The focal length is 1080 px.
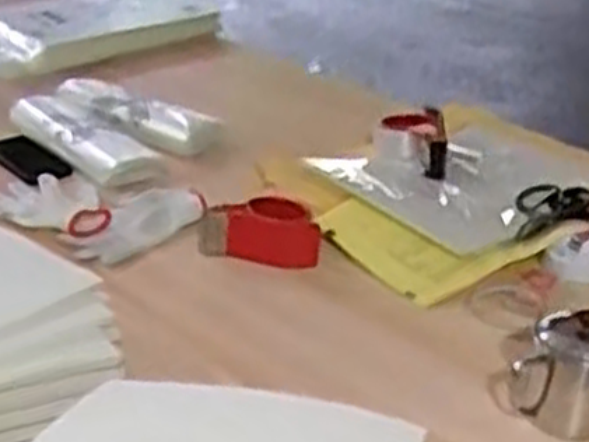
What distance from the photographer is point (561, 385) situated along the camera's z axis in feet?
3.355

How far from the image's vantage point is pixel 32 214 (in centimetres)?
136.3

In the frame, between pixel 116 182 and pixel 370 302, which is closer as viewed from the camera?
pixel 370 302

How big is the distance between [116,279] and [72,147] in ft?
1.075

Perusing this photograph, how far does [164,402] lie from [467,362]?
0.437 metres

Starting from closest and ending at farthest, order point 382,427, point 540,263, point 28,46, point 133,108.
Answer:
point 382,427
point 540,263
point 133,108
point 28,46

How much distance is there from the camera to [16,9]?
85.95 inches

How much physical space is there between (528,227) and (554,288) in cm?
12.4

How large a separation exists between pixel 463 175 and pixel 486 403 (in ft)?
1.641

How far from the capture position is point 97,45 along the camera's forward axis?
2062mm

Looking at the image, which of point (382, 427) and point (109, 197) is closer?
point (382, 427)

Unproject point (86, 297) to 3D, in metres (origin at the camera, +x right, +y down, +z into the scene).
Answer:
(-0.206, 0.075, 1.047)

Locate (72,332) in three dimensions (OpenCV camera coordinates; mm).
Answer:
(-211, 105, 1003)

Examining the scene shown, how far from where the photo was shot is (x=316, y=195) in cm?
143.9

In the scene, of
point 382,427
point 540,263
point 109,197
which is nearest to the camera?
point 382,427

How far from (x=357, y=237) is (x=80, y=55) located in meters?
0.877

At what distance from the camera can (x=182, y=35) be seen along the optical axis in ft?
6.989

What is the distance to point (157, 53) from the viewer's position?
83.40 inches

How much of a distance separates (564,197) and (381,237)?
27.6 centimetres

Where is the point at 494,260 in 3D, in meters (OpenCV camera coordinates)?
(0.237, 0.049, 1.320)

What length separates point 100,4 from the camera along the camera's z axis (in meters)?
2.132

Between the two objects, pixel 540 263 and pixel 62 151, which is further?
pixel 62 151

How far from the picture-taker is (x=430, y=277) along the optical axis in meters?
1.310
